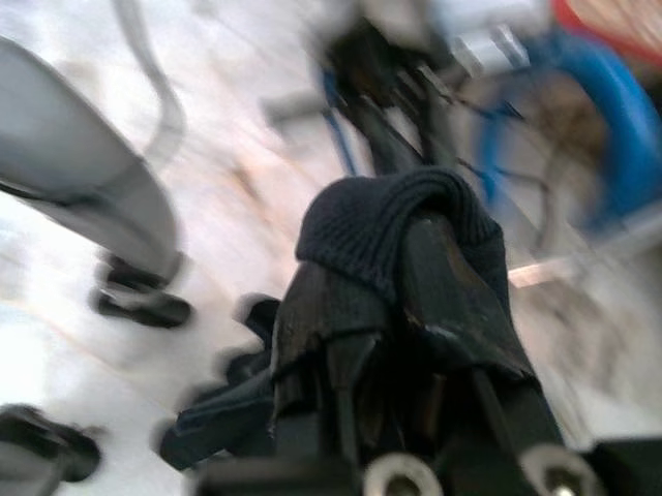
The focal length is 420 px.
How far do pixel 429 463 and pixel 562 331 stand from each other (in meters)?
1.203

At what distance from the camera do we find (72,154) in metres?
0.277

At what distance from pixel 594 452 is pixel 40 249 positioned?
100.4 centimetres

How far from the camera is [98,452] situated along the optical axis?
0.699 metres

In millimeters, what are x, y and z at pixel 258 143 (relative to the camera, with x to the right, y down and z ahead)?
(-196, -262, 1088)

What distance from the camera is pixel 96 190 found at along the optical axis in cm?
30.2

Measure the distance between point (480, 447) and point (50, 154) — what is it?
11.55 inches

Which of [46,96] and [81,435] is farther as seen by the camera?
[81,435]

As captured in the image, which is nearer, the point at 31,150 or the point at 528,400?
the point at 528,400

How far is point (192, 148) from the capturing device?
997 millimetres

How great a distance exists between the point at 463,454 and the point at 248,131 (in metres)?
1.094

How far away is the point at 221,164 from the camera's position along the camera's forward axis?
3.345 feet

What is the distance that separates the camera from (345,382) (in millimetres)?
82

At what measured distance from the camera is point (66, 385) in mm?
739

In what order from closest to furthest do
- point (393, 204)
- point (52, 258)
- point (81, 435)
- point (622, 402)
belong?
1. point (393, 204)
2. point (81, 435)
3. point (52, 258)
4. point (622, 402)

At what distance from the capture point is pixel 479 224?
0.086 m

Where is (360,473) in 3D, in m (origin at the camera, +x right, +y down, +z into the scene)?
(0.004, 0.036, 0.066)

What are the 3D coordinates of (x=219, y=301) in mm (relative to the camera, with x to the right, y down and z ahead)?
(-241, 123, 888)

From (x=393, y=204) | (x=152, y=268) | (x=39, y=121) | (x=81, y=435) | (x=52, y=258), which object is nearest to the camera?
(x=393, y=204)

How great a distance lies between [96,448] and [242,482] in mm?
799

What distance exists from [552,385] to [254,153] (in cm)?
93.9

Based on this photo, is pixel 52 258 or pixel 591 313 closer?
pixel 52 258

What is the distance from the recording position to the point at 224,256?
3.070ft
